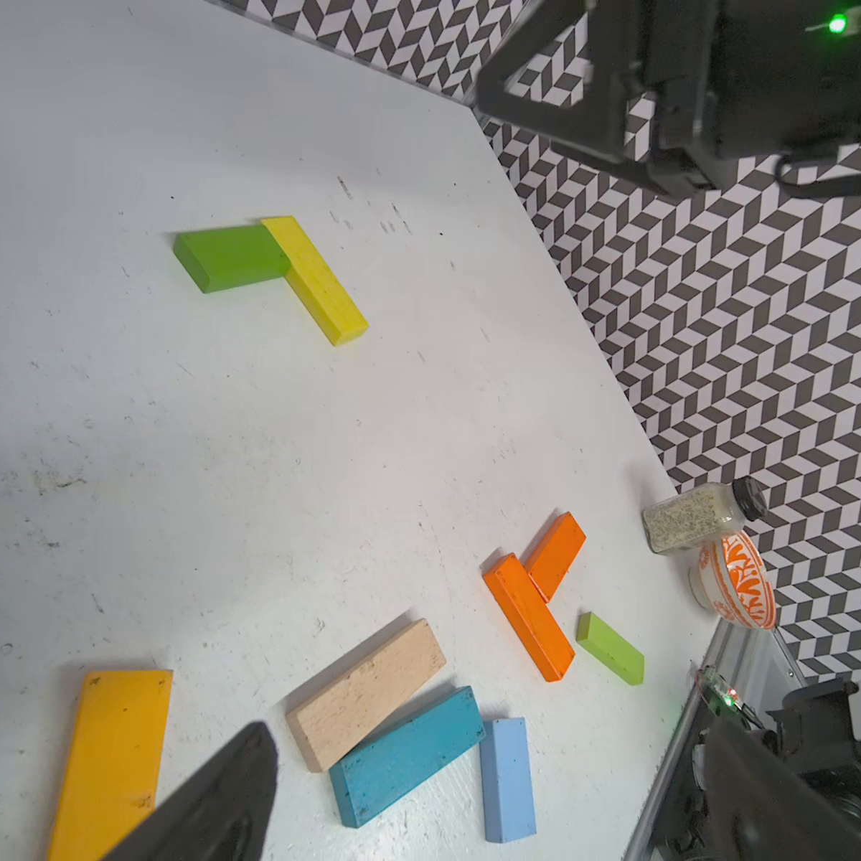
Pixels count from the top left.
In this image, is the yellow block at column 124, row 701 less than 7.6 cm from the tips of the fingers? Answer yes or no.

no

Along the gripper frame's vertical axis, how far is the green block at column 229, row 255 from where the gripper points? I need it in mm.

up by 57 mm

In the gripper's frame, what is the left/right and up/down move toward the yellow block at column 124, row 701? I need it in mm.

left by 134 mm; down by 78 mm

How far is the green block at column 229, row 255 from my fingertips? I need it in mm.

about 301 mm

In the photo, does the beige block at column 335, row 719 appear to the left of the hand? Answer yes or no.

yes

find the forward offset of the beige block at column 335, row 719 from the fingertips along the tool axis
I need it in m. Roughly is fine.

about 0.10 m

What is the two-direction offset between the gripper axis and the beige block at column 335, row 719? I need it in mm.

left by 65 mm; down by 131 mm

